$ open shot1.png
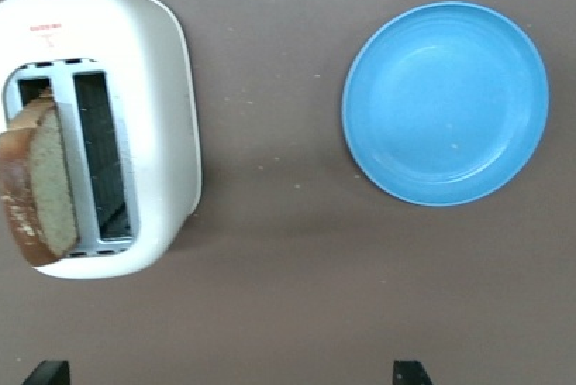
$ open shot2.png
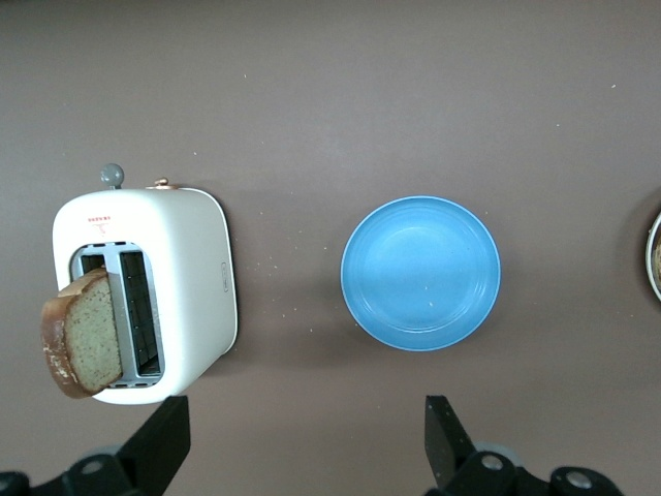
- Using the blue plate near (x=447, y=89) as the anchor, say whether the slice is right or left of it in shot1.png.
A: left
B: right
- A
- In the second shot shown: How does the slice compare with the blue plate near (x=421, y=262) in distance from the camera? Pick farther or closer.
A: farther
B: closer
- B
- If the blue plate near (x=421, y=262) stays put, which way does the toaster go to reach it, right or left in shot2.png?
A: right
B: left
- A
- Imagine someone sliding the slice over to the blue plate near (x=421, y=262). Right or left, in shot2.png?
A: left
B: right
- B
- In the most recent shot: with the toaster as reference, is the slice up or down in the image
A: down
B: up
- A
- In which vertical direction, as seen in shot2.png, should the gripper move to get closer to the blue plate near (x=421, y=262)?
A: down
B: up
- B
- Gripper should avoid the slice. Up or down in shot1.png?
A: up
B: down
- B
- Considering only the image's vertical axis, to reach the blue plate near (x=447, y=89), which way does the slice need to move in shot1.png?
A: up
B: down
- A
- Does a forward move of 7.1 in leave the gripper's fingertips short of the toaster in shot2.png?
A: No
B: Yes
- B
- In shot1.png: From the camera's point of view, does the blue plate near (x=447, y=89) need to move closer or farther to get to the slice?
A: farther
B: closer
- B
